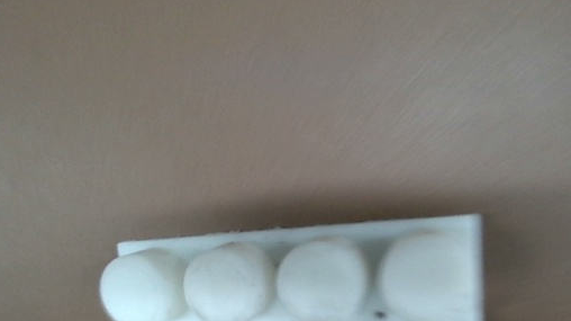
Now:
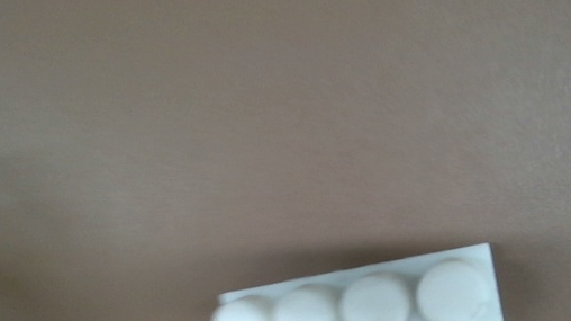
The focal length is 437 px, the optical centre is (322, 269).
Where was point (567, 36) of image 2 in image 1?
[90, 104]
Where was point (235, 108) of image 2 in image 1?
out of view
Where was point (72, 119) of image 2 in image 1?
out of view
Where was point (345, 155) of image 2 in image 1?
out of view
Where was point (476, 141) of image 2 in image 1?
[37, 212]
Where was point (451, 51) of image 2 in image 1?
out of view
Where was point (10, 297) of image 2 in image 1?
out of view
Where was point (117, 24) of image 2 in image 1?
out of view
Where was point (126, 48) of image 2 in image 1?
out of view
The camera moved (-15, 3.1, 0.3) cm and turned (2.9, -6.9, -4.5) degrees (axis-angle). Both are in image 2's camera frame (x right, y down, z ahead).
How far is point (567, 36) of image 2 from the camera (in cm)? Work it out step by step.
Match in image 1: (90, 104)
Lens distortion: small
Without the rotation = (90, 104) rotated by (-2.9, 6.9, 4.5) degrees = (169, 122)
Shift in x = 169 - 567 = -398 px
Pixels from centre = 169 - 322 = -153 px
Depth = (focal length · move right - pixels from centre · move ahead) / shift = (437 · (-15) - (-153) · 0.3) / (-398) = (-6555 - (-45.9)) / (-398) = -6509.1 / (-398) = 16.4 cm
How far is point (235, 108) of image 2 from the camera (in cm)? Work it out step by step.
Match in image 1: out of view, so can't triangulate
Estimated depth ≈ 20.8 cm
